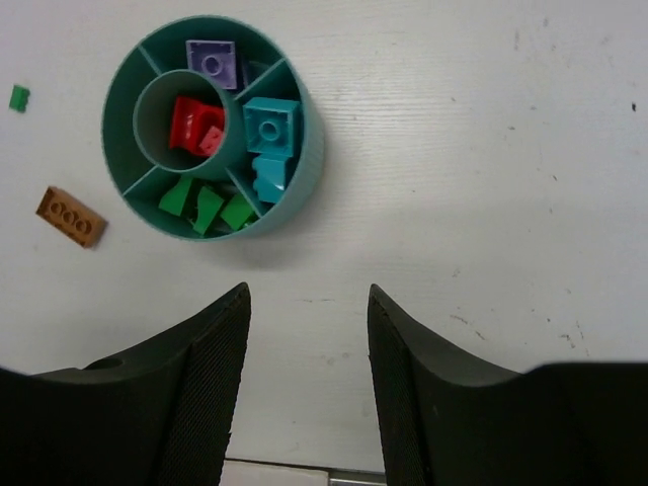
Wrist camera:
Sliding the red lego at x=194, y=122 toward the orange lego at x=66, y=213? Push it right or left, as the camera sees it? left
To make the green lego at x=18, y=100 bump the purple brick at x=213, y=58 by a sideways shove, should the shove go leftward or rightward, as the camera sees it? rightward
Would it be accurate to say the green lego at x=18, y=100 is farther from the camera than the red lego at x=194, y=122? yes
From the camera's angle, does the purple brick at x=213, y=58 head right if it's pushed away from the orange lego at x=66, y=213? yes
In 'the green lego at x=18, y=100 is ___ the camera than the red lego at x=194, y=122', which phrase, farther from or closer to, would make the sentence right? farther from
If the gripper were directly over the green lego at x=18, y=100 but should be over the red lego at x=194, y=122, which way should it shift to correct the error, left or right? right
